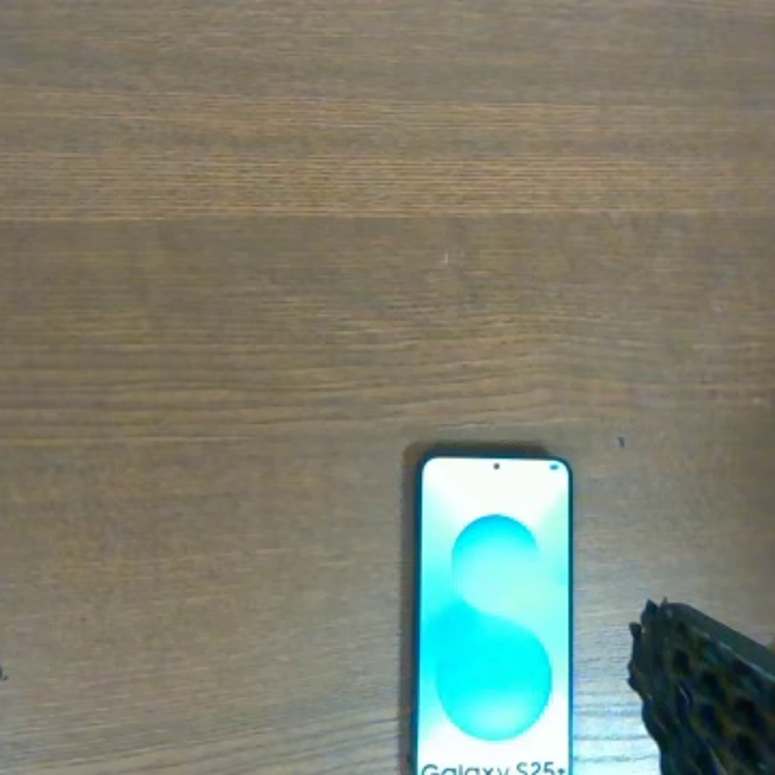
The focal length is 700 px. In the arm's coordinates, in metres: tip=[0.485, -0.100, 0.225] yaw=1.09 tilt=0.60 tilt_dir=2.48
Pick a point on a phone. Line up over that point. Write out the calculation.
Phone: pixel (494, 498)
Where the gripper would land: (260, 528)
Offset right in the picture ~ 0.109 m
Offset up in the picture ~ 0.014 m
Picture right, in the arm's axes = (cos(yaw), sin(yaw)) = (cos(1.09), sin(1.09)) = (0.462, 0.887)
Picture up, in the arm's axes = (-sin(yaw), cos(yaw)) = (-0.887, 0.462)
Move = offset right * picture right + offset up * picture up = 0.109 * (0.462, 0.887) + 0.014 * (-0.887, 0.462) = (0.038, 0.103) m
Target = tip + move = (0.485, -0.100) + (0.038, 0.103) = (0.523, 0.003) m
Length of the move = sqrt(0.038**2 + 0.103**2) = 0.110 m
Lined up to begin with (within 0.02 m)? 0.110 >= 0.02, so no
